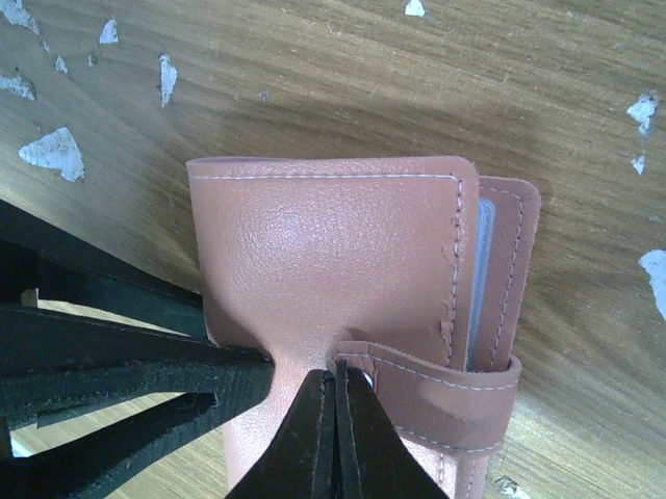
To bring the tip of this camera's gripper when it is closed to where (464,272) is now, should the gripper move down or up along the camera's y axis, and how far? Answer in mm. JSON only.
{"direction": "up", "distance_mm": 29}

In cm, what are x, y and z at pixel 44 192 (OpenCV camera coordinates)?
(-11.0, -2.2, 15.2)

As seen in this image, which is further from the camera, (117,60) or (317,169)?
(117,60)

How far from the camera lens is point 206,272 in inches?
4.21

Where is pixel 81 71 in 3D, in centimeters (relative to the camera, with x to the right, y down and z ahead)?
(-8.0, -5.7, 12.8)

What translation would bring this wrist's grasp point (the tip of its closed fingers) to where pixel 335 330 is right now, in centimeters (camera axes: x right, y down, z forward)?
(0.0, -1.4, 0.2)

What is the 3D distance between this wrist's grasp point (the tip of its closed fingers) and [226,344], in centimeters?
3.6

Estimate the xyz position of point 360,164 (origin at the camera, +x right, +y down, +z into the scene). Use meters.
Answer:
(0.005, -0.018, 0.083)

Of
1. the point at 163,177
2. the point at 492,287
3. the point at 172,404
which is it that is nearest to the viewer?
the point at 492,287

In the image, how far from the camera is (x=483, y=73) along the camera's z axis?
3.34 inches

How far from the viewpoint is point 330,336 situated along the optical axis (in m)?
0.10

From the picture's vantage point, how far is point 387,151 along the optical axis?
97 millimetres

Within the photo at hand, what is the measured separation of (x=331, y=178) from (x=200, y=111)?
0.05 meters

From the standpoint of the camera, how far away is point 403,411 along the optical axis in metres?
0.09

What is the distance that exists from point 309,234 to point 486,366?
49 mm

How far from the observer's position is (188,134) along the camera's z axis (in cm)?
11.8

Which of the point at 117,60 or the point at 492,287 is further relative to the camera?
the point at 117,60

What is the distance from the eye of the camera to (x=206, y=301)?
111mm

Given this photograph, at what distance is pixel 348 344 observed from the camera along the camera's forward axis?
0.10m

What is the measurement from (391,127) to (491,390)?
0.206 feet

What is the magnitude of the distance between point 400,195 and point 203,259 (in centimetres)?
5.5

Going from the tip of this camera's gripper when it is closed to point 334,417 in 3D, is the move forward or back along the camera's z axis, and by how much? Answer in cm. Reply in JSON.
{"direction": "back", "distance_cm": 2.4}

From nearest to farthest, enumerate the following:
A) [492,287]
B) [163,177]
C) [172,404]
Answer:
[492,287], [172,404], [163,177]

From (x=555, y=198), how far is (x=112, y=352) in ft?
0.32

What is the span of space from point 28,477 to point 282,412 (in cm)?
5.9

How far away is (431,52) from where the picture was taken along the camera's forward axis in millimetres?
88

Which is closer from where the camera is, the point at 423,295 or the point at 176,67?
the point at 423,295
